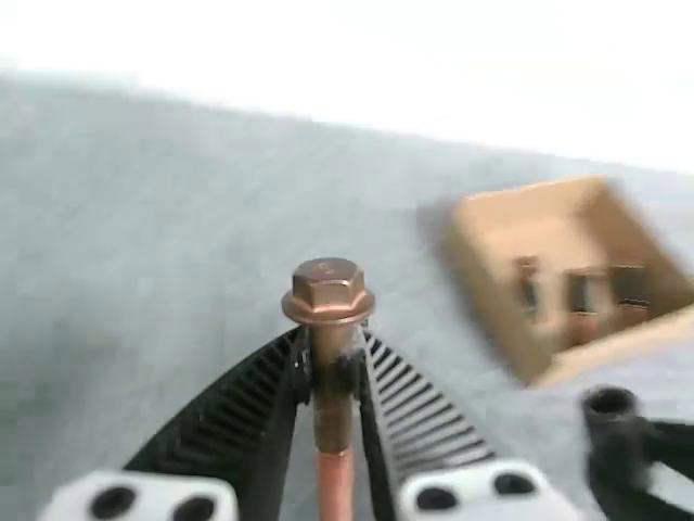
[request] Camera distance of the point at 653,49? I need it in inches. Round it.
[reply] The point at 653,49 sits about 17 inches away.
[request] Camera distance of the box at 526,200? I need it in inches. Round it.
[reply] The box at 526,200 sits about 17 inches away.
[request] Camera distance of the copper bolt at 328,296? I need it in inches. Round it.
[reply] The copper bolt at 328,296 sits about 4 inches away.
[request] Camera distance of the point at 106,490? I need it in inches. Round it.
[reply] The point at 106,490 sits about 3 inches away.
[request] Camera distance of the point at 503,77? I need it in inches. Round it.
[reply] The point at 503,77 sits about 19 inches away.
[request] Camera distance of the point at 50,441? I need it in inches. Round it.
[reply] The point at 50,441 sits about 12 inches away.
